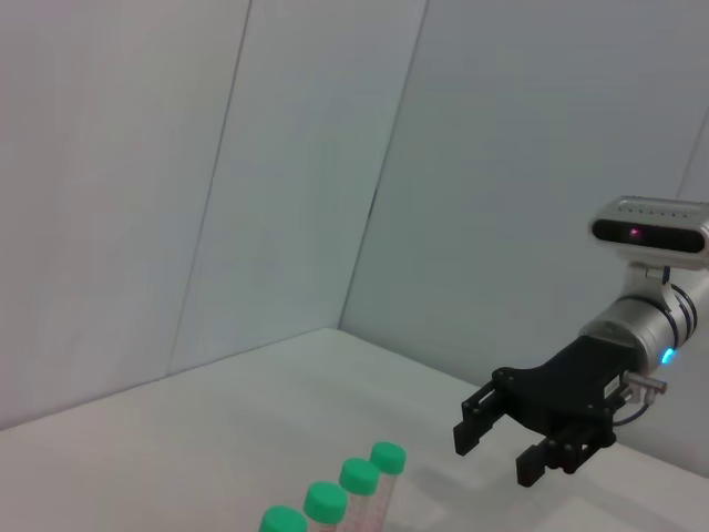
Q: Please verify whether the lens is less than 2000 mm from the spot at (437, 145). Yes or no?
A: yes
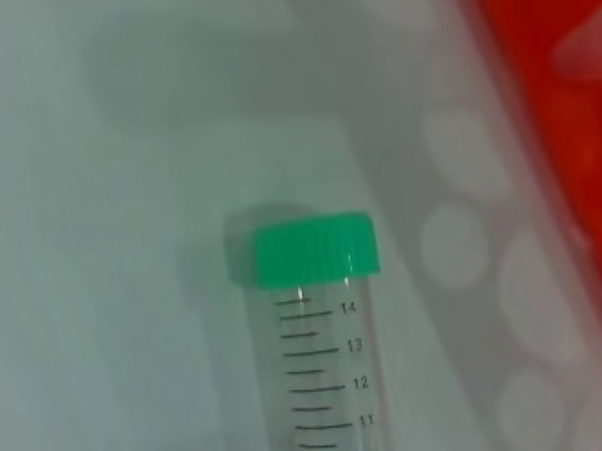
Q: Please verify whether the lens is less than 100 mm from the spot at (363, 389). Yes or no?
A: no
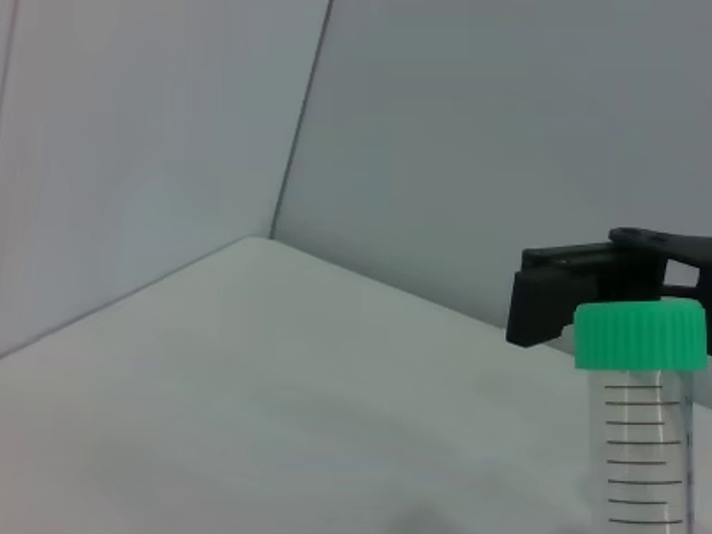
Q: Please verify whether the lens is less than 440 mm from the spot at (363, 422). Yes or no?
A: no
